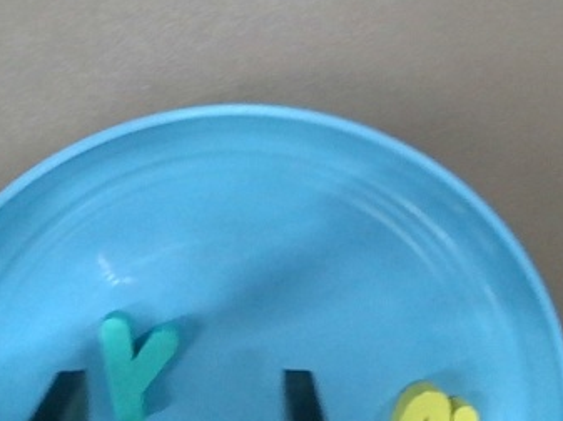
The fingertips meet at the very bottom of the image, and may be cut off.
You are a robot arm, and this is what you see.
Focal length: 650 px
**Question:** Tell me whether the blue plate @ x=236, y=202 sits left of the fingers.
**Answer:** nope

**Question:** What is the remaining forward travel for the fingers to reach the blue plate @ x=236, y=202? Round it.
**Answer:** 3 centimeters

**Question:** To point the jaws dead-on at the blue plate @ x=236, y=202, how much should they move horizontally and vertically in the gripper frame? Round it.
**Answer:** right: 1 centimeter, then up: 5 centimeters

